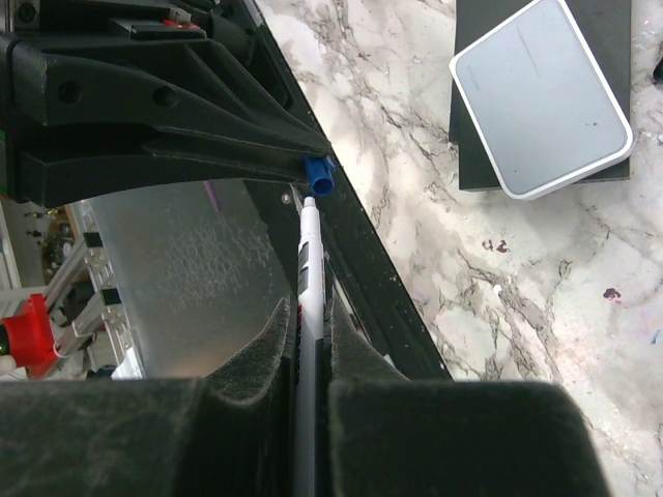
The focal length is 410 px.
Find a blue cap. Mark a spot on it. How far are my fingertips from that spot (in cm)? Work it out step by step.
Where the fingertips would meet: pixel (318, 304), depth ≈ 14.9 cm
Blue cap: pixel (318, 168), depth ≈ 19.3 cm
Ahead = object depth - fingertip depth = 19.3 - 14.9 = 4.4 cm
Right of the fingertips ≈ -0.2 cm
Down from the fingertips ≈ -5.9 cm
Total distance = sqrt(ahead^2 + right^2 + down^2) = sqrt(4.4^2 + (-0.2)^2 + (-5.9)^2) = 7.4 cm
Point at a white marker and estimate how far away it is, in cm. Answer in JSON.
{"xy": [309, 372], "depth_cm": 10.6}
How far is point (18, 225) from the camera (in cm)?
216.2
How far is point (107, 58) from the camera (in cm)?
14.4
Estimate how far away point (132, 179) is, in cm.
16.6
